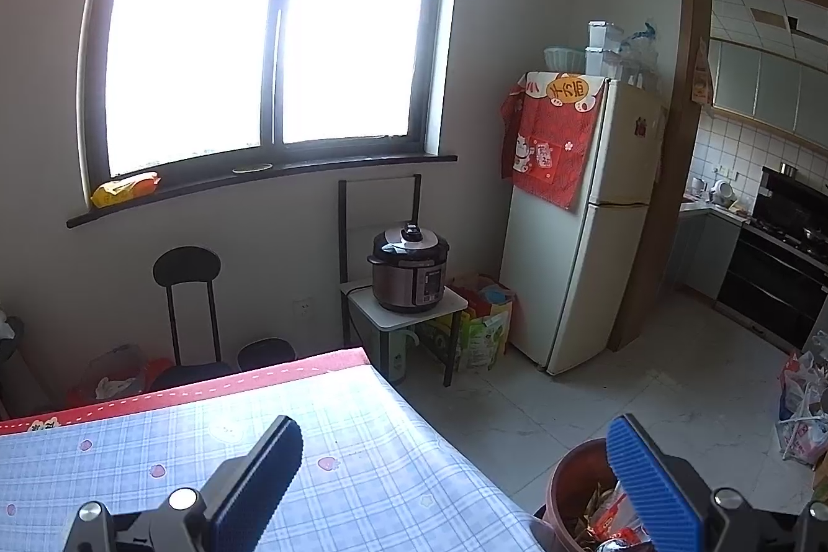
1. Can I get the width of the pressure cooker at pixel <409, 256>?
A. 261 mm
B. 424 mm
A
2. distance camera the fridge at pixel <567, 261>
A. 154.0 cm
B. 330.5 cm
A
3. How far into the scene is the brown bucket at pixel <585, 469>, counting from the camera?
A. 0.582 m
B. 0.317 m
A
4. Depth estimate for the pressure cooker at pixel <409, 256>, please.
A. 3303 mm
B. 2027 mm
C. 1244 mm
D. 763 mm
C
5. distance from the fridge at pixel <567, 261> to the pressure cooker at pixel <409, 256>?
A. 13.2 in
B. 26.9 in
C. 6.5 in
B
